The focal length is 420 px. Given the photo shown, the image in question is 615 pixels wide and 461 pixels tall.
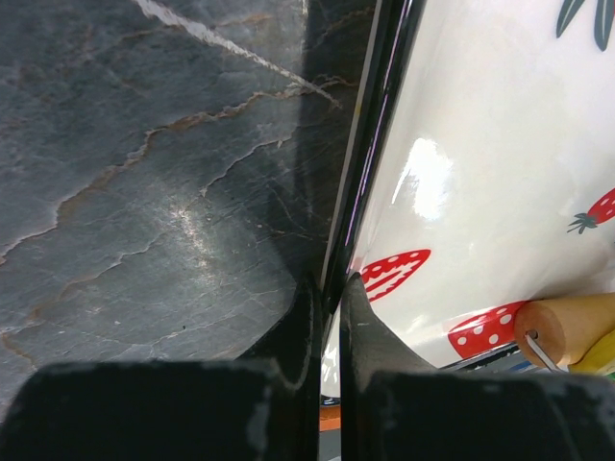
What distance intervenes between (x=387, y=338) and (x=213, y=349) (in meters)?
0.101

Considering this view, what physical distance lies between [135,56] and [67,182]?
3.3cm

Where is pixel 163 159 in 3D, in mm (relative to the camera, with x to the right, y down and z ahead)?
(-31, -16, 94)

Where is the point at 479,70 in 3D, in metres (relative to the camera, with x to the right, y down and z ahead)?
(0.043, -0.040, 0.100)

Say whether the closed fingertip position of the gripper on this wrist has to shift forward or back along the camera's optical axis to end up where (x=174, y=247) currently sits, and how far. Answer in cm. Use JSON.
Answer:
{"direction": "back", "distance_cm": 3.2}

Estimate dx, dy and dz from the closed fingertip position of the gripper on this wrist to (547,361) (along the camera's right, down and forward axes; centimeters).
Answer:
(12.7, 5.5, 7.6)

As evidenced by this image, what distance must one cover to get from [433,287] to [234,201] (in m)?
0.112

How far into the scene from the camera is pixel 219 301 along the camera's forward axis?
0.144 metres

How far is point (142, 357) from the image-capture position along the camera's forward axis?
15.6cm

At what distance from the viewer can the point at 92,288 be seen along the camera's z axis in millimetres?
119

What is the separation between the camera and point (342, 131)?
104mm

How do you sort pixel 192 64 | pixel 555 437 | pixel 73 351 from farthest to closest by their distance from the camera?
pixel 73 351 > pixel 192 64 > pixel 555 437

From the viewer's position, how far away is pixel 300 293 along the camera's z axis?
125 mm

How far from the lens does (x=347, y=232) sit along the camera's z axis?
0.129 metres

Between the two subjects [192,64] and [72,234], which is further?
[72,234]

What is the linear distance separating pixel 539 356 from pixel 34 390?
25.9cm

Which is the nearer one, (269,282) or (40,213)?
(40,213)

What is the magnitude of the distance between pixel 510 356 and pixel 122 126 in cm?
31.7

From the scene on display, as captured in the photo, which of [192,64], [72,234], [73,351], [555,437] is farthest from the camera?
[73,351]

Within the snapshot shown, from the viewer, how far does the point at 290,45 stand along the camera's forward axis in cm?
8.3

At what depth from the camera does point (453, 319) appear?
224mm

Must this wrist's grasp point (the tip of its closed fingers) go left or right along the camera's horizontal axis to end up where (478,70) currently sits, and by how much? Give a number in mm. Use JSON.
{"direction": "right", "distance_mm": 33}

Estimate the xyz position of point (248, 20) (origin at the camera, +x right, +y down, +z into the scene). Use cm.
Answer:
(-1.1, -3.9, 7.7)

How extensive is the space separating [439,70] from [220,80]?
0.050m

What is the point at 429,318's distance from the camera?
0.212 meters

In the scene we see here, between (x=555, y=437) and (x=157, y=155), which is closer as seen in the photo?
(x=555, y=437)

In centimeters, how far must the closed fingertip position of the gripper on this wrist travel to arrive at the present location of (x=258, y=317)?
3.4
